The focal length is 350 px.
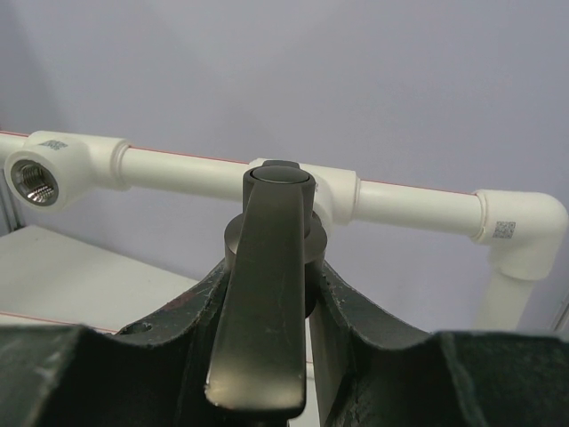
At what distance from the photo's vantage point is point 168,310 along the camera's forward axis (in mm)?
87

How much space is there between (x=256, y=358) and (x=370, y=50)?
1.644 ft

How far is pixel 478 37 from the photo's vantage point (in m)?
0.432

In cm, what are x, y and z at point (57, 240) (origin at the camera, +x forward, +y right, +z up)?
(84.0, -55.3, -5.9)

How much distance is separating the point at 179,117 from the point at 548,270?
59.2 cm

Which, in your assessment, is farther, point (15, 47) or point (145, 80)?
point (15, 47)

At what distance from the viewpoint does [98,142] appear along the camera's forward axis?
0.212m

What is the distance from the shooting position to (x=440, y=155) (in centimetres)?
49.9

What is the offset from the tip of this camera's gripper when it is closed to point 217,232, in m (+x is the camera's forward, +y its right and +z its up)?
(0.546, -0.130, -0.012)

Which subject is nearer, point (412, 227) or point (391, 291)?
point (412, 227)

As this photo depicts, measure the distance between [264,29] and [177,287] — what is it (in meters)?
0.509

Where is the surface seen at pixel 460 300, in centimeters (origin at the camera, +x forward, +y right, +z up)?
(56.5, 28.9, -13.7)

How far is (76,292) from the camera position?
0.676 meters

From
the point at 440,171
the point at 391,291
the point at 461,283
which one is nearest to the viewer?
the point at 440,171

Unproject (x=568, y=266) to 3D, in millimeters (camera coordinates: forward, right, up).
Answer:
(489, 404, -71)

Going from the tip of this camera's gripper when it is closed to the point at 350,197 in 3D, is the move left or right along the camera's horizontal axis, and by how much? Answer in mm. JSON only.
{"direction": "right", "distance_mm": 41}

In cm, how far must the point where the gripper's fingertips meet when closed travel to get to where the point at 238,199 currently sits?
7.6

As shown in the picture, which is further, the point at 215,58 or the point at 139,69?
the point at 139,69

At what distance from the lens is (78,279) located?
0.711 meters

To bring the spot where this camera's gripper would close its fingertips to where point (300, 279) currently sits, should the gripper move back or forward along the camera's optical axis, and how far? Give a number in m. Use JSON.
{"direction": "back", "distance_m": 0.052}

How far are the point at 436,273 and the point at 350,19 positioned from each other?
40.7 cm

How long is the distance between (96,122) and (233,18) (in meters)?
0.369

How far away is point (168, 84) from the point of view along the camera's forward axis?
61.6 centimetres

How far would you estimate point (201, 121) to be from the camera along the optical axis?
0.620 metres

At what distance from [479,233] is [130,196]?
70.7 cm

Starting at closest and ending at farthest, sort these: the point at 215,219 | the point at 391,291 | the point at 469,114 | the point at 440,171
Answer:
the point at 469,114
the point at 440,171
the point at 391,291
the point at 215,219

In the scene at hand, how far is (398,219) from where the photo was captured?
8.08 inches
